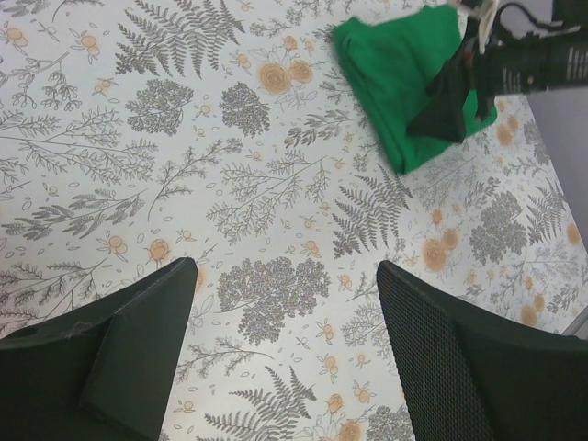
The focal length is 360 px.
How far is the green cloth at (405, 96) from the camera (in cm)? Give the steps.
Real size ≈ 20.9 cm
Edge pixels: (394, 20), (416, 168)
Size in the image = √((416 - 394)² + (168 - 20)²) = 150 px
Distance = focal length · real size / size in the image = 360 · 20.9 / 150 = 50.2 cm
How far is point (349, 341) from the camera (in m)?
0.41
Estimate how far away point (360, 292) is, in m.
0.43
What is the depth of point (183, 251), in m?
0.35
